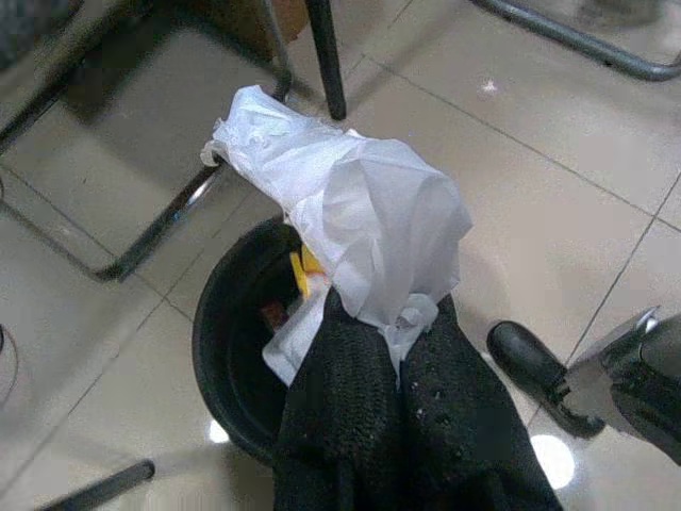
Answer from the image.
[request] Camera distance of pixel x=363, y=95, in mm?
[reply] 776 millimeters
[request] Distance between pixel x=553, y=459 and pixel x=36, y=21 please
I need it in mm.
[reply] 773 millimeters
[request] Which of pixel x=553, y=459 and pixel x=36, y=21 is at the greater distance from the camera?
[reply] pixel x=553, y=459
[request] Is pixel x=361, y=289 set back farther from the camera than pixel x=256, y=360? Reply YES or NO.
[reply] NO
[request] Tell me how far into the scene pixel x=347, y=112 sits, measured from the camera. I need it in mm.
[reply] 768 millimeters
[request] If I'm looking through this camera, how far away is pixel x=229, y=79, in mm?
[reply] 809 millimeters
